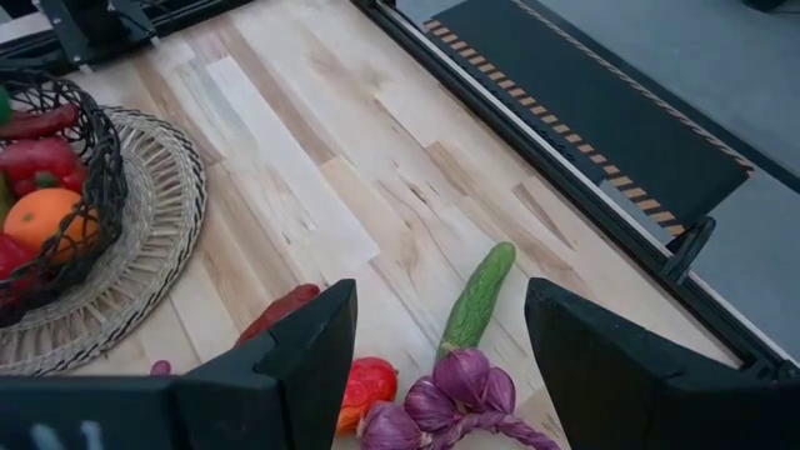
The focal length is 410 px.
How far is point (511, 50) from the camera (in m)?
1.825
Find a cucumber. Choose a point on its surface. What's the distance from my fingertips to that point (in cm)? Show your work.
Where the fingertips would meet: at (445, 301), depth ≈ 10.9 cm
Cucumber: at (475, 298), depth ≈ 42.1 cm
Ahead = object depth - fingertip depth = 42.1 - 10.9 = 31.2 cm
Right of the fingertips ≈ 6.1 cm
Down from the fingertips ≈ 5.0 cm
Distance = √(ahead² + right² + down²) = √(31.2² + 6.1² + 5.0²) = 32.2 cm
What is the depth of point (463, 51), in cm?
182.5
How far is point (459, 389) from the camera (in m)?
0.341
